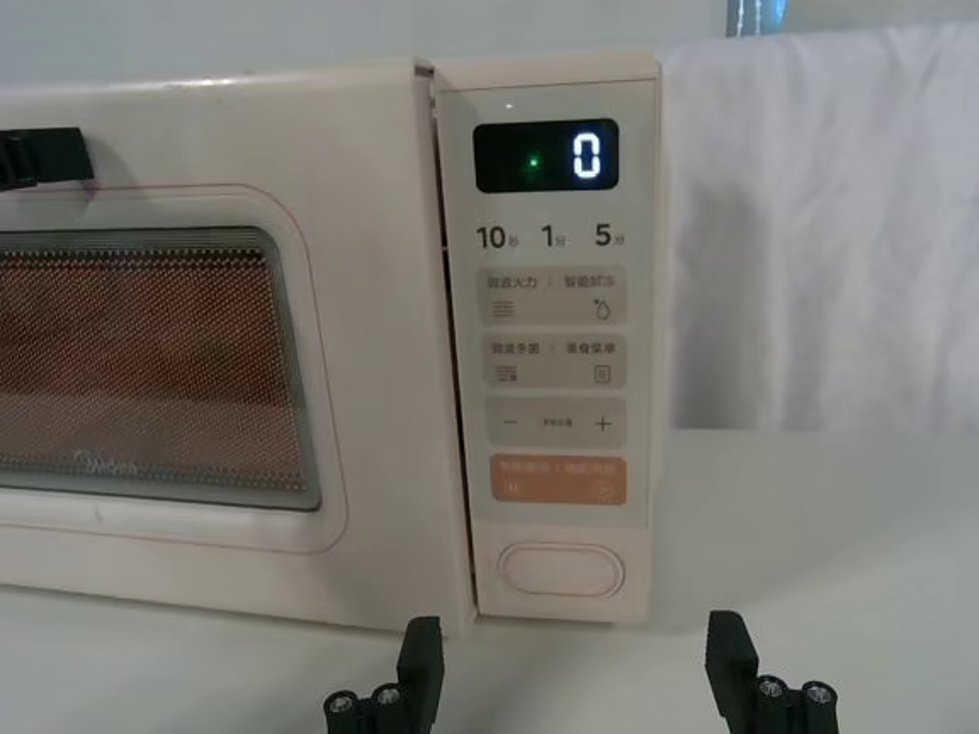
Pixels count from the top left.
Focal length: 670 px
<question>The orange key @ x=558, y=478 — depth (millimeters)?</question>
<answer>Somewhere near 290mm.</answer>
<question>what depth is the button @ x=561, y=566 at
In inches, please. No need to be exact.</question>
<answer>The depth is 12in.</answer>
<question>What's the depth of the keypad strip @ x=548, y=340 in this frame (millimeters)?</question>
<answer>The depth is 268mm.</answer>
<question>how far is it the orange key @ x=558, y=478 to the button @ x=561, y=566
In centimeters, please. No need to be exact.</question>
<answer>Roughly 5cm in a straight line.</answer>
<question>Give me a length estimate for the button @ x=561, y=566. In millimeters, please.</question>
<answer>around 58mm</answer>
